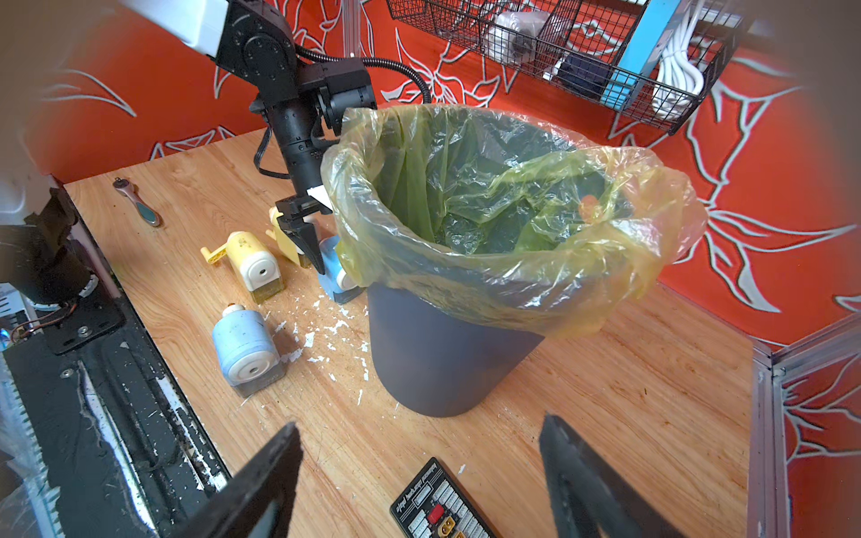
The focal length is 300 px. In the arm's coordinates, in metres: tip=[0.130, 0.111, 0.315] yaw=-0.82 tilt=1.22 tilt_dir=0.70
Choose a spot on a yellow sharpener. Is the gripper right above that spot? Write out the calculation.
Yellow sharpener: at (252, 260)
Spot straight below the gripper: (382, 527)
Offset right in the image ≈ -0.203 m
Offset up in the image ≈ 0.251 m
Image right, in the arm's axes = (cos(yaw), sin(yaw)) = (cos(-0.82), sin(-0.82)) = (0.682, -0.731)
Image up, in the arm's axes = (-sin(yaw), cos(yaw)) = (0.731, 0.682)
Move = offset right · image right + offset up · image up = -0.203 · (0.682, -0.731) + 0.251 · (0.731, 0.682) = (0.045, 0.320) m
New position = tip + move = (0.130, 0.111) + (0.045, 0.320) = (0.175, 0.431) m
Length of the move = √(0.045² + 0.320²) = 0.323 m
Lined up (within 0.02 m)? 0.323 ≥ 0.02, so no
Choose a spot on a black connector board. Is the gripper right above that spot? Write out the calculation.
Black connector board: at (432, 510)
Spot straight below the gripper: (382, 527)
Offset right in the image ≈ 0.050 m
Offset up in the image ≈ 0.012 m
Image right, in the arm's axes = (cos(yaw), sin(yaw)) = (cos(-0.82), sin(-0.82)) = (0.682, -0.731)
Image up, in the arm's axes = (-sin(yaw), cos(yaw)) = (0.731, 0.682)
Move = offset right · image right + offset up · image up = 0.050 · (0.682, -0.731) + 0.012 · (0.731, 0.682) = (0.043, -0.028) m
New position = tip + move = (0.130, 0.111) + (0.043, -0.028) = (0.173, 0.083) m
Length of the move = √(0.043² + (-0.028)²) = 0.051 m
Lined up (within 0.02 m)? 0.051 ≥ 0.02, so no
